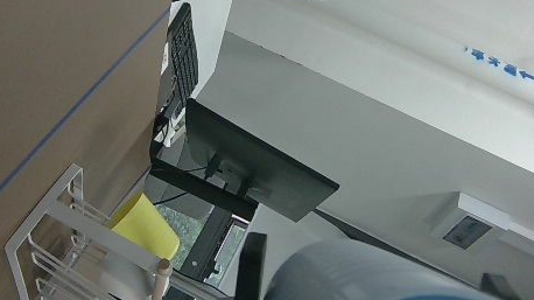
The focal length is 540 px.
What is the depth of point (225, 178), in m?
1.315
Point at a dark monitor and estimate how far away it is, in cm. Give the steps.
Location: (267, 176)
Edges: (187, 130), (317, 206)
Apparent size = sqrt((317 - 187)**2 + (206 - 130)**2) = 151 px
True size ~ 31.2 cm
Depth = focal length * true size / apparent size = 540 * 31.2 / 151 = 111.6 cm
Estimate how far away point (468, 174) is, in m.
2.409
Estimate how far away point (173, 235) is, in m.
0.701
